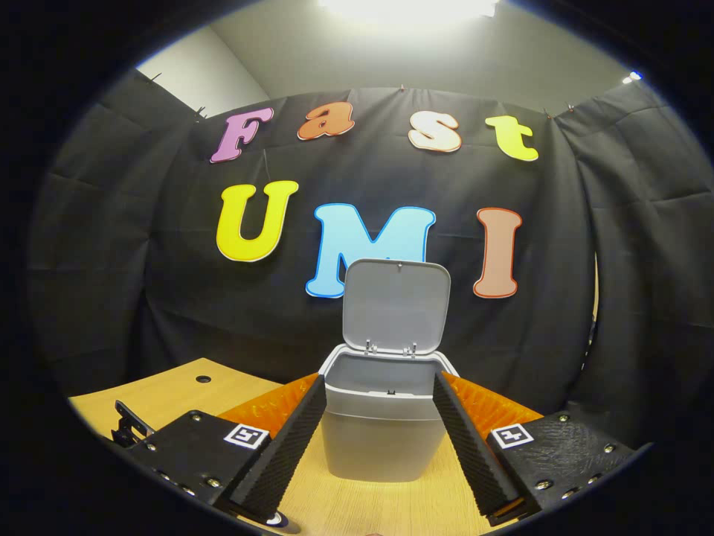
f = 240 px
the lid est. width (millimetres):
193
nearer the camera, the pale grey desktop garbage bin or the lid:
pale grey desktop garbage bin
